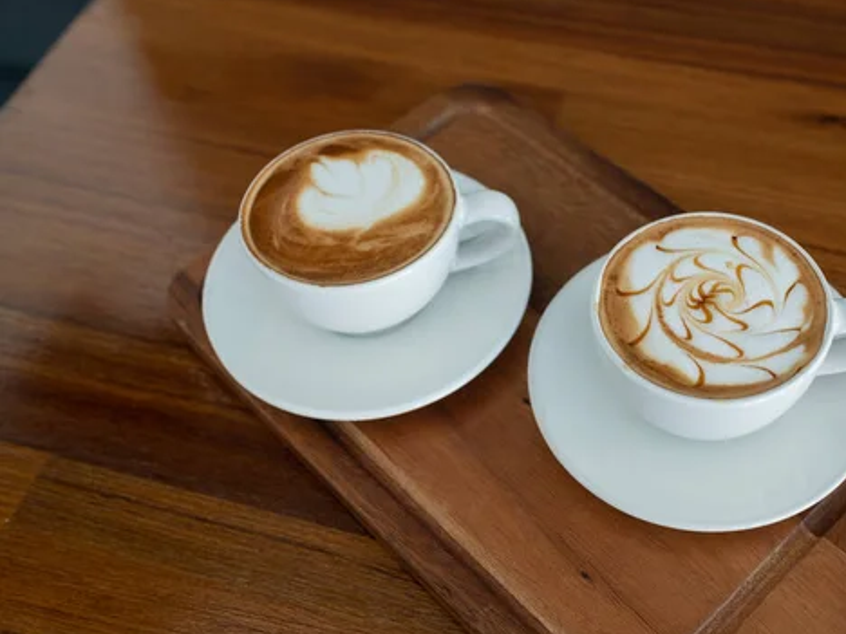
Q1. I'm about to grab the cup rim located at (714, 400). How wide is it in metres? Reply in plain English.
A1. The real-world width of the cup rim located at (714, 400) is close to 0.096 m.

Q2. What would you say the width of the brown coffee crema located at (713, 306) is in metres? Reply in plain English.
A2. The brown coffee crema located at (713, 306) is roughly 0.093 m across.

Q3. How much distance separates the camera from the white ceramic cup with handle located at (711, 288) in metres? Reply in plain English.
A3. The camera sees the white ceramic cup with handle located at (711, 288) at a depth of 0.665 m.

